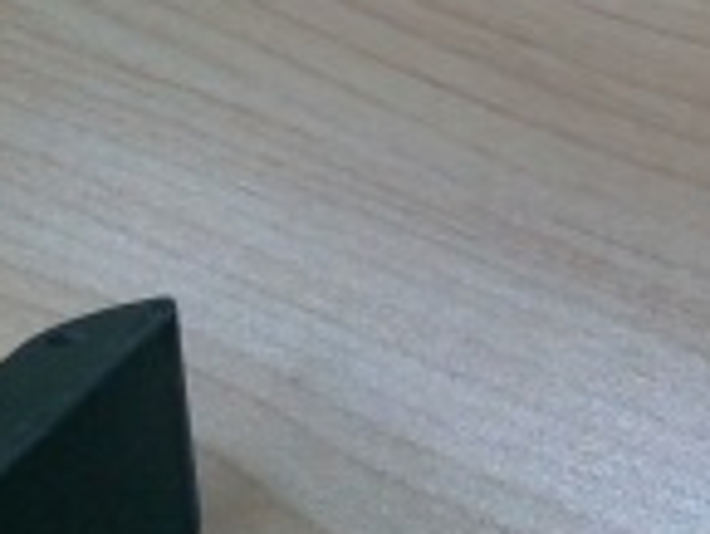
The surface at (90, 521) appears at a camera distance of 0.076 m.
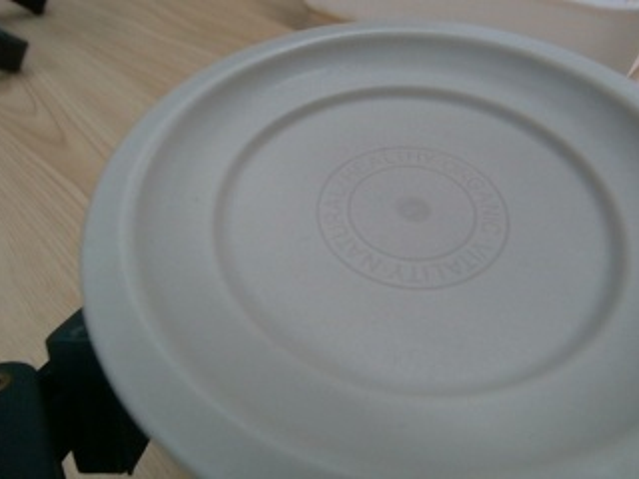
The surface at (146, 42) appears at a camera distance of 0.304 m.
